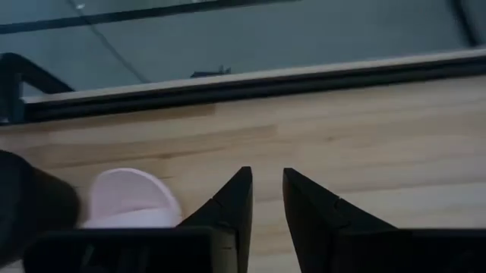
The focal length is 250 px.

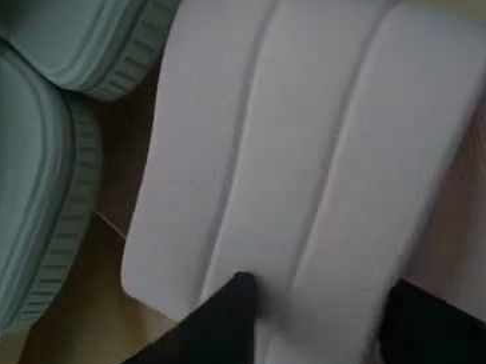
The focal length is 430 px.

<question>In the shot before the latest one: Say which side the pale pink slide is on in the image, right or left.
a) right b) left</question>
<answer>b) left</answer>
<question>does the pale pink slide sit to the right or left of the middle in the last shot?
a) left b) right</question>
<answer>b) right</answer>
